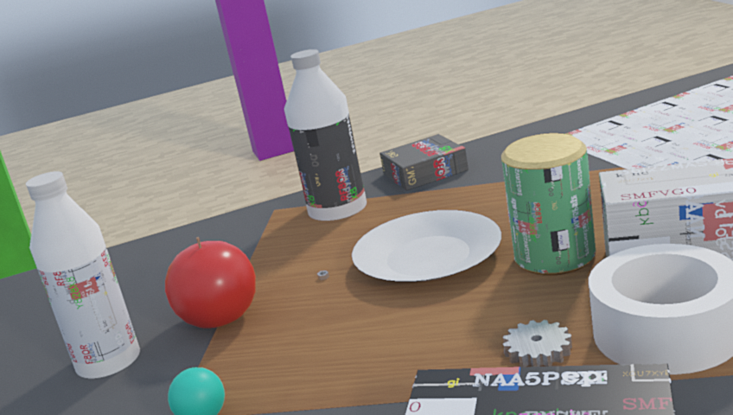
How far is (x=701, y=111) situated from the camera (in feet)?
3.583

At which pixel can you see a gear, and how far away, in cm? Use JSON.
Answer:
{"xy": [538, 344], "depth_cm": 68.7}

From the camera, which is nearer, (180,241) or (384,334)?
(384,334)

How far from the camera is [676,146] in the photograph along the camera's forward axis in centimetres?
101.0

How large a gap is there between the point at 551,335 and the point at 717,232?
6.50 inches

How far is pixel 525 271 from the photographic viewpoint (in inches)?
32.04

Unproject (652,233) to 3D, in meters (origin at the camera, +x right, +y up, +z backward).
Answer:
(0.235, -0.021, -0.734)

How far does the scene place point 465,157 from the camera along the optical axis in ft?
3.451

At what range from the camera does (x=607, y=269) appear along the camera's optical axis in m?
0.696

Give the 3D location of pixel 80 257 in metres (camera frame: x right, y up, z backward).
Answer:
(-0.237, -0.041, -0.741)

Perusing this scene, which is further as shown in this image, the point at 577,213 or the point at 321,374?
the point at 577,213

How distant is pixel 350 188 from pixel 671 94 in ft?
1.540

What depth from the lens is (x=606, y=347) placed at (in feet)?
2.201

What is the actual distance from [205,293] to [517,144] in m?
0.306

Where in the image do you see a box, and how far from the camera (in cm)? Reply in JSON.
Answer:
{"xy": [423, 162], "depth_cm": 103.3}

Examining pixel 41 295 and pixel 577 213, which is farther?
pixel 41 295

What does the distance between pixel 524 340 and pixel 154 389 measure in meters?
0.309

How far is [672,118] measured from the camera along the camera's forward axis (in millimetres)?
1091

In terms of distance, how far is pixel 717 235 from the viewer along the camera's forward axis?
0.727 metres

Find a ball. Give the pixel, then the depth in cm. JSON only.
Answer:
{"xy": [196, 392], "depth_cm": 66.8}
